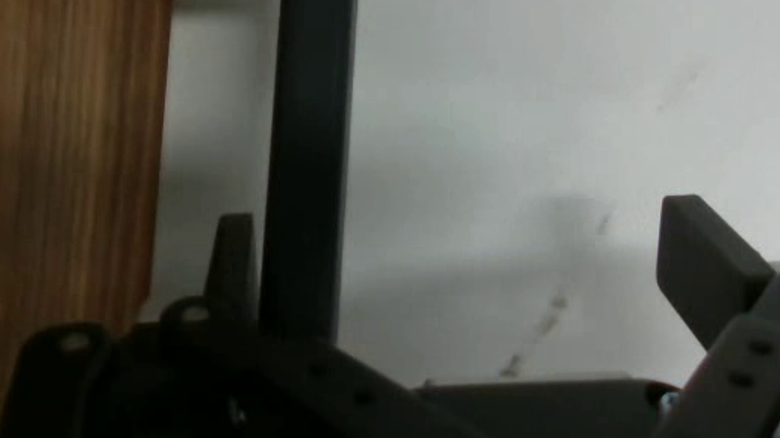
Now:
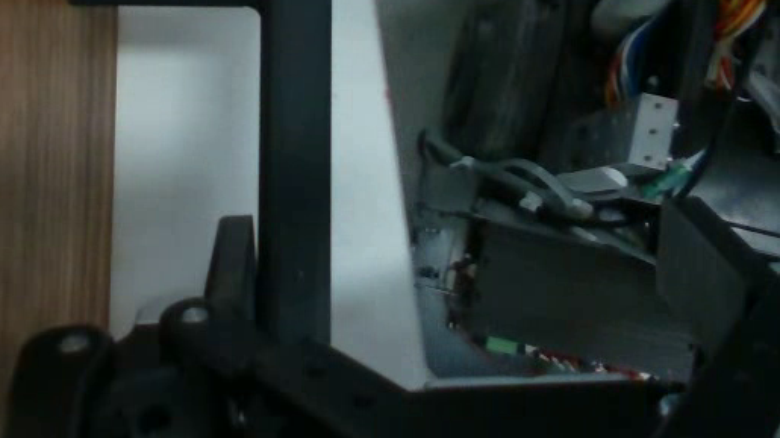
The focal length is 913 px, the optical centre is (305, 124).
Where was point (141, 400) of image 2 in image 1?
moved
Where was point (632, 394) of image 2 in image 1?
on the gripper
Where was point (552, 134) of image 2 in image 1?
out of view
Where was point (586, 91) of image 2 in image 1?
out of view
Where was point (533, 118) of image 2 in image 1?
out of view
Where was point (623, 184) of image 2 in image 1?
out of view
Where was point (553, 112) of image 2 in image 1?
out of view
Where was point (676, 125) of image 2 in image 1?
out of view
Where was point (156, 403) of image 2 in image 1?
moved
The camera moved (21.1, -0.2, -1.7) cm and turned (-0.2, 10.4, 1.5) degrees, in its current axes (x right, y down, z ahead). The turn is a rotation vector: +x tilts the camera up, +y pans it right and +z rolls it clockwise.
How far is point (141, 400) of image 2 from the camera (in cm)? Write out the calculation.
Match in image 1: it moved, so can't triangulate
Depth by eye ≈ 12.6 cm
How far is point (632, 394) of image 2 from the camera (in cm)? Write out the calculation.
Match in image 1: it moves with the camera, so can't triangulate
Depth by eye ≈ 11.4 cm
